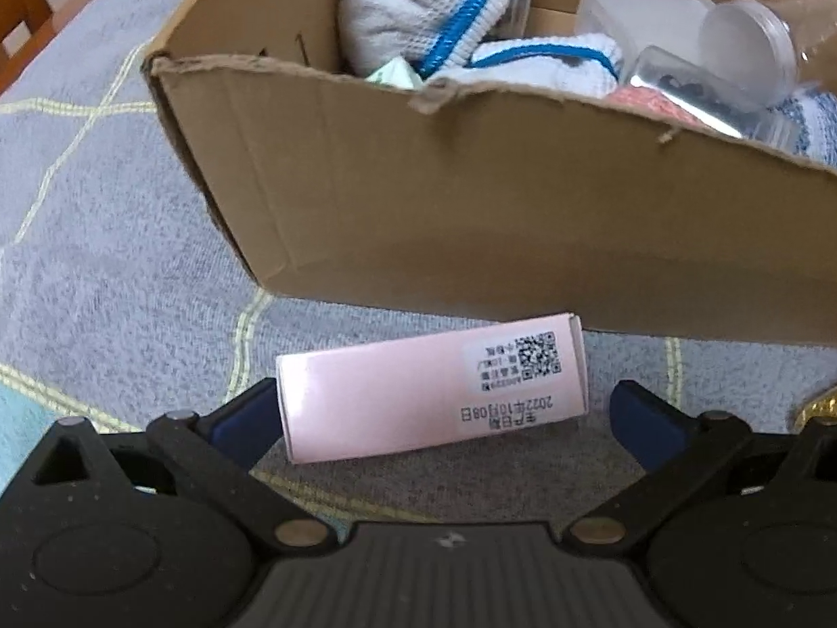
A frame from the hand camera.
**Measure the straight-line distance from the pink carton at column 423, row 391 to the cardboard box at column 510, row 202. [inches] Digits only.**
2.0

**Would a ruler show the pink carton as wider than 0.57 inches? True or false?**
true

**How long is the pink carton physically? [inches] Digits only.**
3.1

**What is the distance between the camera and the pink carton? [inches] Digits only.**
4.7

